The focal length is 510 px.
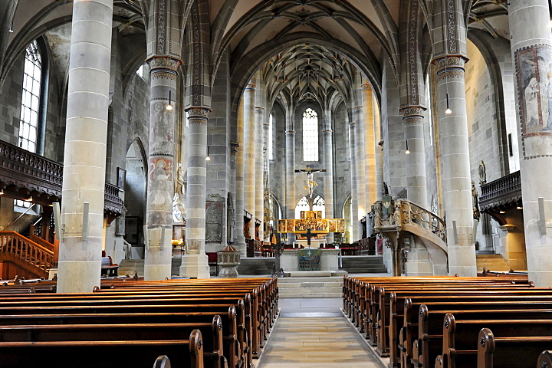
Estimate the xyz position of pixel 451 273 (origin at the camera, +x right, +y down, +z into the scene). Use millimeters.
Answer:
(4806, 2447, 13695)

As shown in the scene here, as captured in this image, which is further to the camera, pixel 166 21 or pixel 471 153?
pixel 471 153

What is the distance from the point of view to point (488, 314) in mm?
4005

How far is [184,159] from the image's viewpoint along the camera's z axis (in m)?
31.9

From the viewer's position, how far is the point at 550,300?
469 cm

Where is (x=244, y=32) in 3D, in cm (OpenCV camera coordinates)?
(-159, -764, 2546)

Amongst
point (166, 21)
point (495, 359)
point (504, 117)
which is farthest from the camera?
point (504, 117)

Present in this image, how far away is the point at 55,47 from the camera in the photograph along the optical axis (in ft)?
76.9

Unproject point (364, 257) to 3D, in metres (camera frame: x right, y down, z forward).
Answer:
(4.26, 3.50, 24.14)

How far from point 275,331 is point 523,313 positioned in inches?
236

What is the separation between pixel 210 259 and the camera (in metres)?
23.0

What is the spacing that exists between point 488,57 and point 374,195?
11879mm

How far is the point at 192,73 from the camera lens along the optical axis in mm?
20002

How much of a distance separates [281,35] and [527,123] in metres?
19.8

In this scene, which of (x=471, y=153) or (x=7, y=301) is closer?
(x=7, y=301)

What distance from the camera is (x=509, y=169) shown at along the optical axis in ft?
72.2

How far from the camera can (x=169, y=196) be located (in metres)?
14.3

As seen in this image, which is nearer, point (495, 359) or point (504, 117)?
point (495, 359)

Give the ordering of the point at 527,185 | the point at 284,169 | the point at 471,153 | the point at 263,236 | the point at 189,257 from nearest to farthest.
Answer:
the point at 527,185
the point at 189,257
the point at 471,153
the point at 263,236
the point at 284,169

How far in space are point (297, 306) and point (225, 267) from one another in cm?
608

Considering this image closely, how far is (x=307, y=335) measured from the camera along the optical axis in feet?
29.4

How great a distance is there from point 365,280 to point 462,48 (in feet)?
26.4

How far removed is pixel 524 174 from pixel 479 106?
1779 cm
